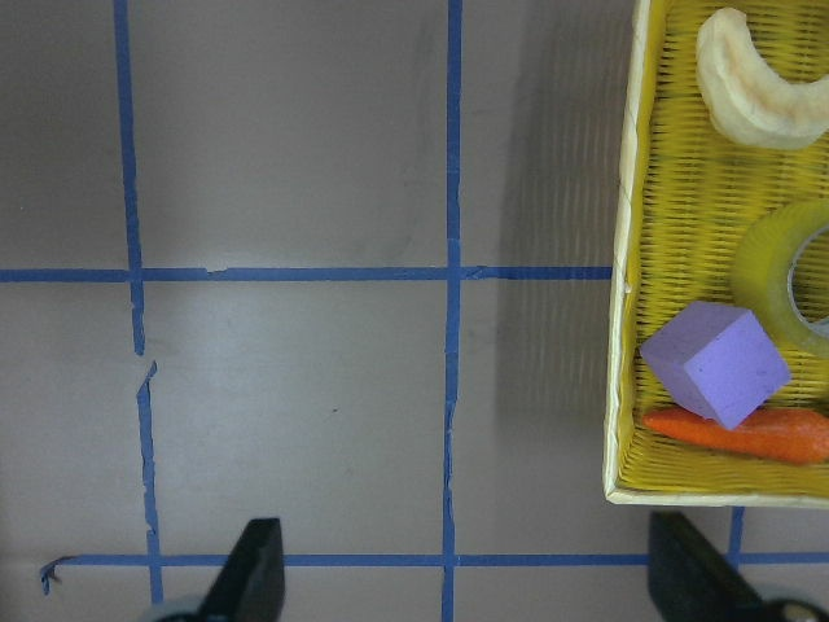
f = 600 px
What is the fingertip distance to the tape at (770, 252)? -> roughly 35.8 cm
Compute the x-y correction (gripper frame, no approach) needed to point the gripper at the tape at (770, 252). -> 22.9 cm right, 7.3 cm up
